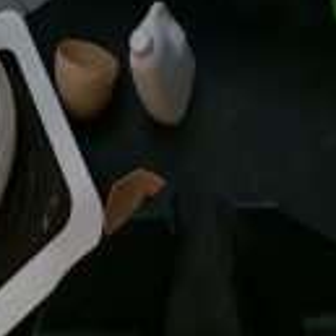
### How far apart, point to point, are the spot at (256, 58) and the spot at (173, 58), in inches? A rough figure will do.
Somewhere around 3 inches.

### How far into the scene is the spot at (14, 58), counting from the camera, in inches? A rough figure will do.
Estimated at 11 inches.

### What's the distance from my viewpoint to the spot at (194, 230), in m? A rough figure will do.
I'd say 0.26 metres.

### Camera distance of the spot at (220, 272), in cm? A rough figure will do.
About 25 centimetres from the camera.

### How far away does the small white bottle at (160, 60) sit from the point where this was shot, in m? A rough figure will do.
It's about 0.23 metres away.

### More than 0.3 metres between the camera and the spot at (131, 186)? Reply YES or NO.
NO

